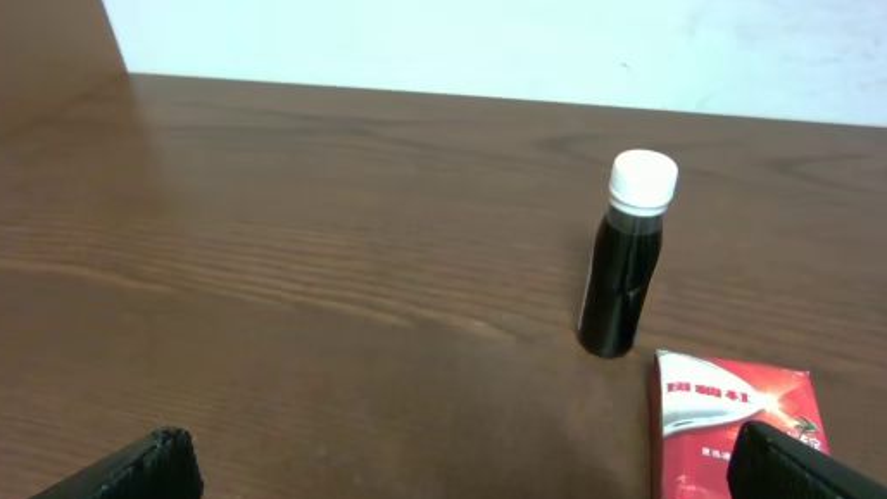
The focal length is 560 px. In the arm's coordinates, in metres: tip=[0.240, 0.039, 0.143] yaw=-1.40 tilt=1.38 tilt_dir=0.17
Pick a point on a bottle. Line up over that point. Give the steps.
Bottle: at (644, 170)
Spot straight below the gripper: below the picture
Error right in the picture ≈ 0.088 m
Error up in the picture ≈ 0.169 m
Picture right, in the arm's axes = (cos(yaw), sin(yaw)) = (cos(-1.40), sin(-1.40)) = (0.170, -0.985)
Picture up, in the arm's axes = (-sin(yaw), cos(yaw)) = (0.985, 0.170)
Move = error right * picture right + error up * picture up = 0.088 * (0.170, -0.985) + 0.169 * (0.985, 0.170) = (0.181, -0.058) m
Goal = tip + move = (0.240, 0.039) + (0.181, -0.058) = (0.421, -0.019) m
Distance to move = sqrt(0.181^2 + (-0.058)^2) = 0.190 m
Lined up already (within 0.02 m)? 0.190 >= 0.02, so no
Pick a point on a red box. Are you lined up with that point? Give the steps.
Red box: at (713, 392)
Spot straight below the gripper: below the picture
Error right in the picture ≈ 0.123 m
Error up in the picture ≈ 0.111 m
Picture right, in the arm's axes = (cos(yaw), sin(yaw)) = (cos(-1.40), sin(-1.40)) = (0.170, -0.985)
Picture up, in the arm's axes = (-sin(yaw), cos(yaw)) = (0.985, 0.170)
Move = error right * picture right + error up * picture up = 0.123 * (0.170, -0.985) + 0.111 * (0.985, 0.170) = (0.130, -0.102) m
Goal = tip + move = (0.240, 0.039) + (0.130, -0.102) = (0.370, -0.063) m
Distance to move = sqrt(0.130^2 + (-0.102)^2) = 0.165 m
Lined up (within 0.02 m)? 0.165 >= 0.02, so no
